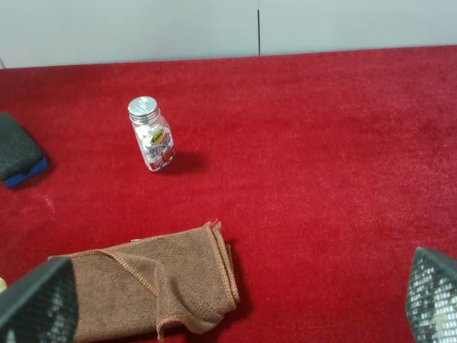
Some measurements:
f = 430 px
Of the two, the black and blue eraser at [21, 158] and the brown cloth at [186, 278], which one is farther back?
The black and blue eraser lies farther out.
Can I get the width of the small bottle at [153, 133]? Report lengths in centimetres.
I'd say 4.0 centimeters.
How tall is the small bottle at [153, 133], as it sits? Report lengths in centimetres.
It stands 8.6 centimeters high.
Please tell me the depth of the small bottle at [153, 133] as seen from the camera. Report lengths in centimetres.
47.7 centimeters from the camera.
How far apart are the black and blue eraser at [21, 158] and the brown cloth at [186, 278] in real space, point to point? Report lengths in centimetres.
That's roughly 25.7 centimeters.
